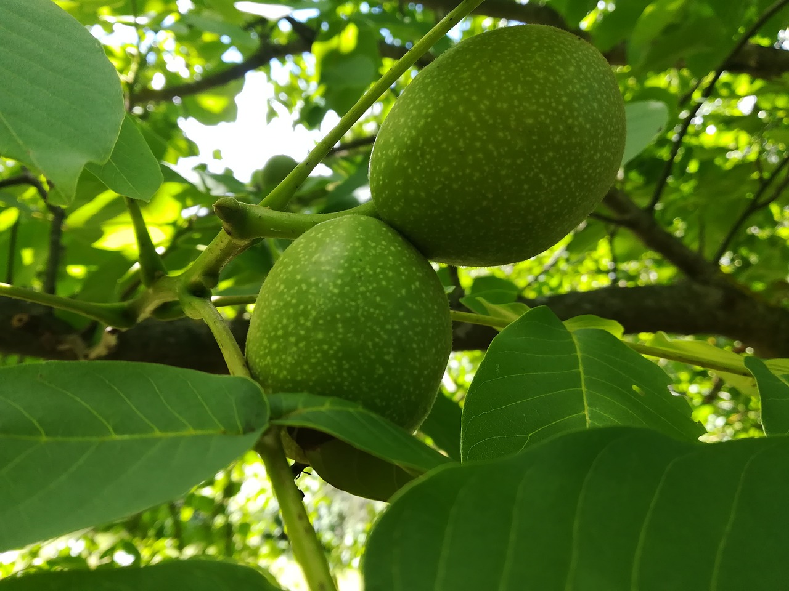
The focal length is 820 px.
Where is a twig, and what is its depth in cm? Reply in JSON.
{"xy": [273, 219], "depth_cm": 18.3}
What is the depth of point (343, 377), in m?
0.158
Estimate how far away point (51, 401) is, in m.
0.129
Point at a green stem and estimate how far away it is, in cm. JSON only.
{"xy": [632, 345], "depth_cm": 21.2}
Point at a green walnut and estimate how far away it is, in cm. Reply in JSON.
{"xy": [499, 148], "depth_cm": 17.2}
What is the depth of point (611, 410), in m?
0.154
